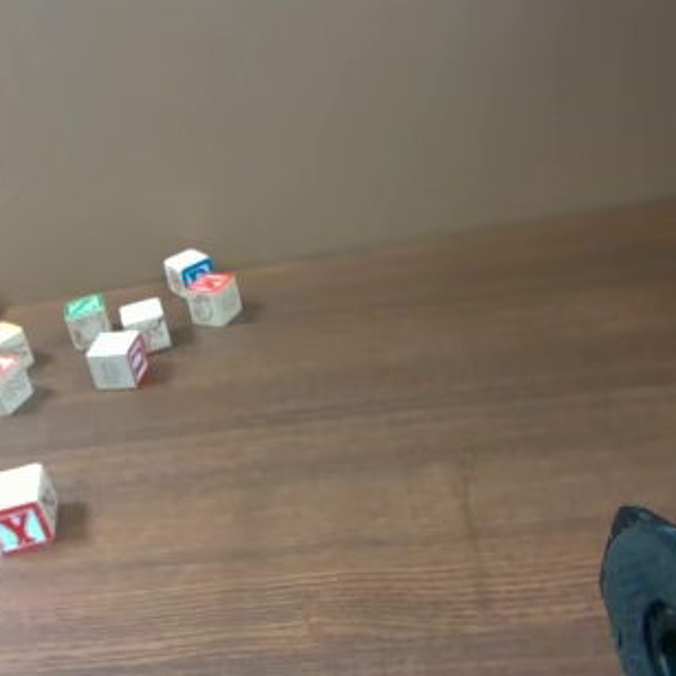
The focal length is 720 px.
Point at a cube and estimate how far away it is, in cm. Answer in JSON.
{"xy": [18, 496], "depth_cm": 36.7}
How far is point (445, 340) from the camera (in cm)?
47.5
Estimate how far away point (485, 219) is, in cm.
62.3
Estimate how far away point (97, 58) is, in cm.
56.9
